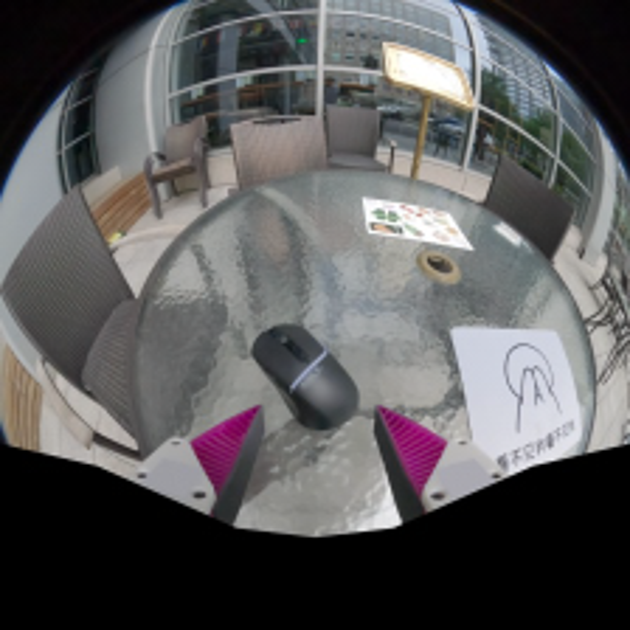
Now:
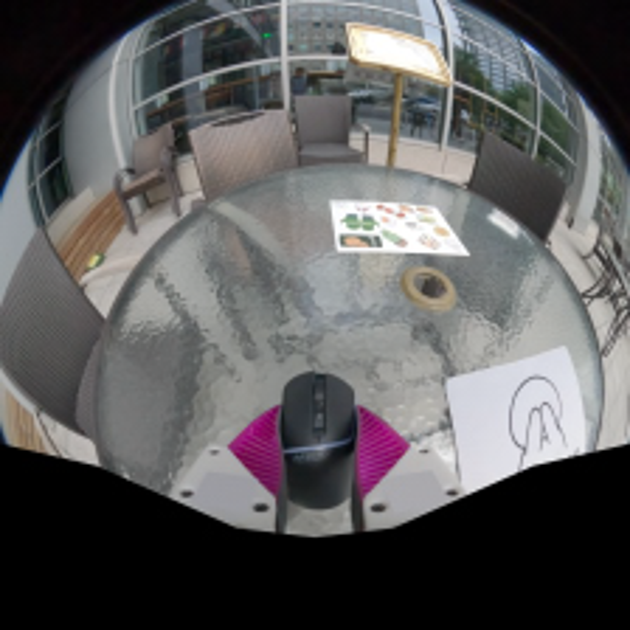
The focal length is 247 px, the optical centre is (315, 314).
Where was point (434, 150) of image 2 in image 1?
[455, 171]
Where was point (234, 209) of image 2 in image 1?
[279, 194]
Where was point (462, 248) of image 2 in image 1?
[468, 245]
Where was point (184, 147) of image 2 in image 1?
[215, 141]
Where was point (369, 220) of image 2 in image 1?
[394, 215]
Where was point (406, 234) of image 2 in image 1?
[423, 229]
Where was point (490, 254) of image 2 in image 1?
[492, 253]
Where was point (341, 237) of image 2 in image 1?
[371, 224]
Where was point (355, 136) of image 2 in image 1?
[382, 150]
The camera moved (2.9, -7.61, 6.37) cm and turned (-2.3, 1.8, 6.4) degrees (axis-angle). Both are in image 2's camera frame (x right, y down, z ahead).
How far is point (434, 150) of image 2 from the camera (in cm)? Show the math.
Same point in image 1: (455, 171)
Lens distortion: too large to triangulate
Estimated depth ≈ 215.0 cm
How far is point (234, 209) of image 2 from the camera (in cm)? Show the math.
Same point in image 1: (279, 194)
Lens distortion: too large to triangulate
Estimated depth ≈ 42.8 cm
